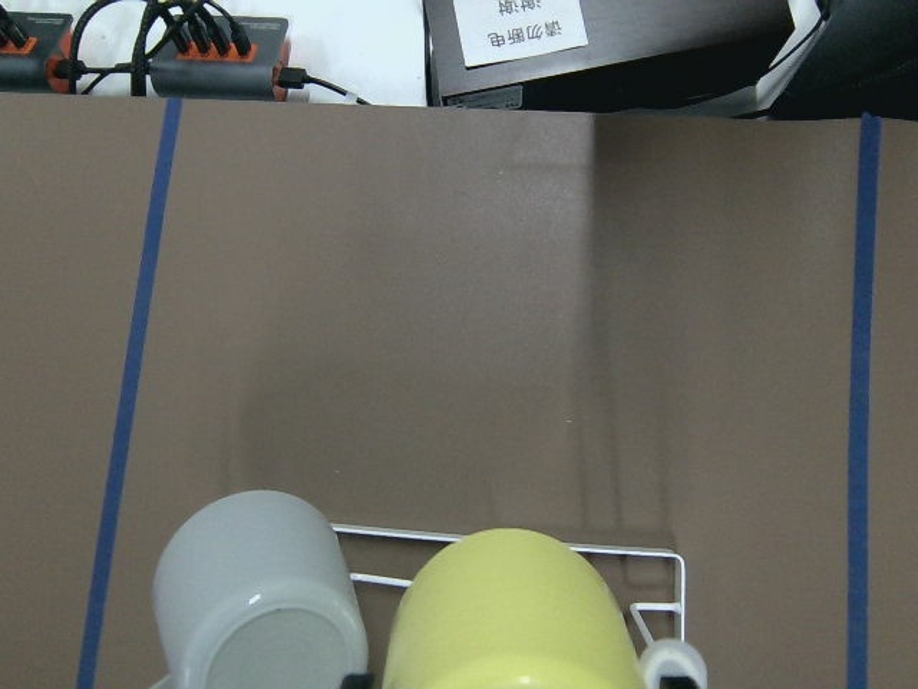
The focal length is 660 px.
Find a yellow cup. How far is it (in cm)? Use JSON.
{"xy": [505, 610], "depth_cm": 15.7}
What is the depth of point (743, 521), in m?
0.343
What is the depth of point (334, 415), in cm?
36.6
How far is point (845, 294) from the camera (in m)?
0.355
